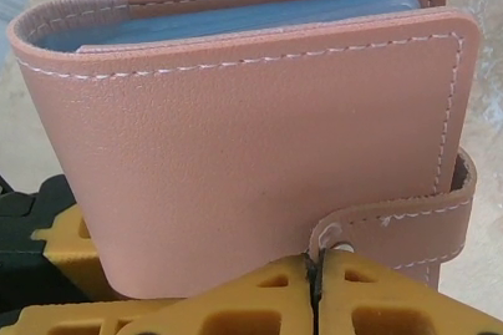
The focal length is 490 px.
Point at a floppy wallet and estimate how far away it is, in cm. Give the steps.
Pixel: (223, 153)
Edges: (55, 149), (461, 121)
Size in pixels = sqrt((461 - 55)**2 + (149 - 121)**2) = 407 px
Physical size ~ 6.9 cm
Distance = focal length * physical size / size in pixels = 490 * 6.9 / 407 = 8.3 cm
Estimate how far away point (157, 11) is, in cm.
8.7
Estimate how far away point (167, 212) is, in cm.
8.8
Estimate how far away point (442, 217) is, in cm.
9.5
